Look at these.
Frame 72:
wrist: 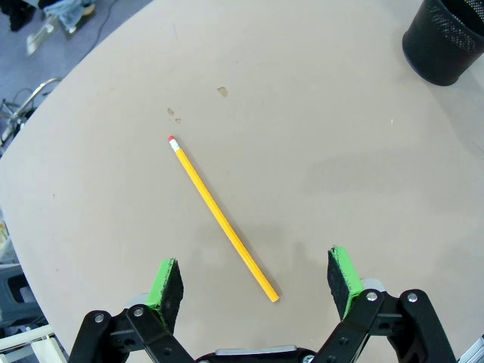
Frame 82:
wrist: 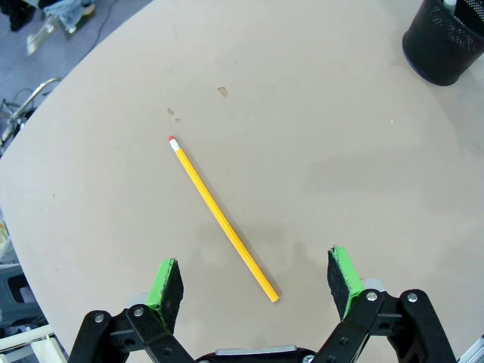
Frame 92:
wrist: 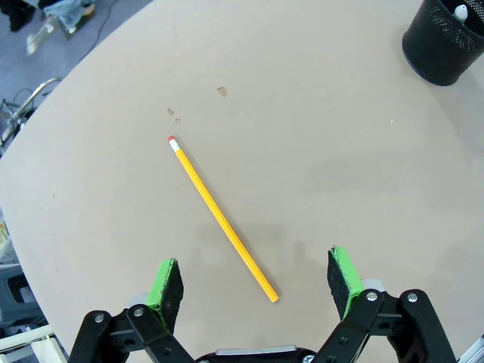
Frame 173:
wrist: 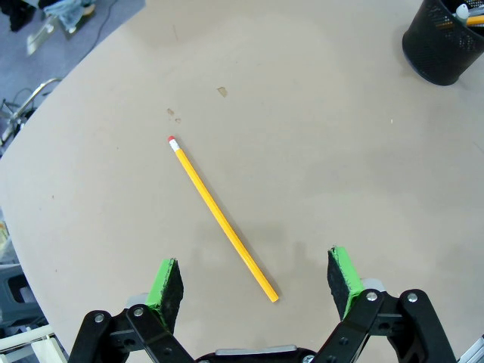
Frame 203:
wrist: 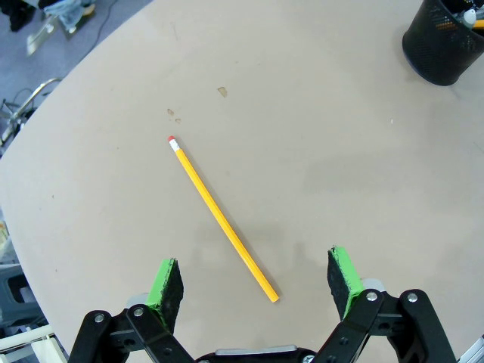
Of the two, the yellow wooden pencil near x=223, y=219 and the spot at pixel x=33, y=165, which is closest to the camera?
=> The yellow wooden pencil near x=223, y=219
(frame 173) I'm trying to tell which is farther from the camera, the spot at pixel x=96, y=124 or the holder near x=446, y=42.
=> The spot at pixel x=96, y=124
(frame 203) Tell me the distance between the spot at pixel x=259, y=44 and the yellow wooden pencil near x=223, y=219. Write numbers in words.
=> Eighteen centimetres
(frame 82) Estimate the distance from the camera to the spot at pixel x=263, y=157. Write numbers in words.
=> Twenty-five centimetres
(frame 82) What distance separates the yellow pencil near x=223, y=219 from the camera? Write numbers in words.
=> Twenty-five centimetres
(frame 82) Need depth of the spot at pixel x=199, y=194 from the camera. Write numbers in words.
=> Twenty-six centimetres
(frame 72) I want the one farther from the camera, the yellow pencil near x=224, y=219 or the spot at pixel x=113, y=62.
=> The spot at pixel x=113, y=62
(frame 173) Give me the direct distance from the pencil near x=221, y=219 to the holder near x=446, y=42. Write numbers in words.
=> Twenty-six centimetres
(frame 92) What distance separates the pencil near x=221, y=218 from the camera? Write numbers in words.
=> Twenty-five centimetres
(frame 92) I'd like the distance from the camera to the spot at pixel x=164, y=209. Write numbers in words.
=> Twenty-six centimetres
